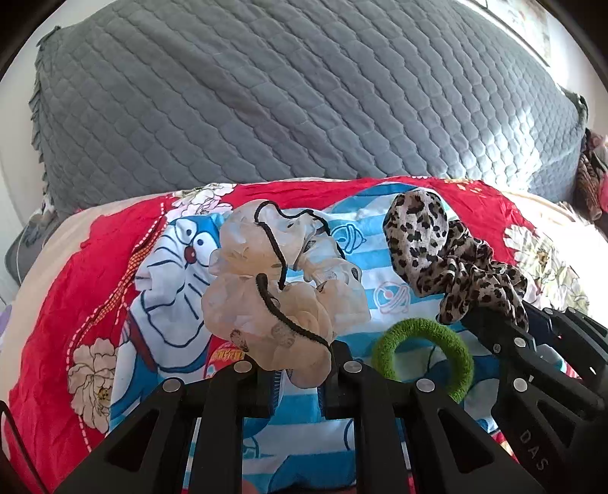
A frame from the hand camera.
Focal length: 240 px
Which side of the image centre is crowded by the grey quilted headboard at column 152, row 95, left or right?
Answer:
left
Which vertical rule-of-thirds line is the grey quilted headboard at column 152, row 95 farther from: left or right?
Answer:
right
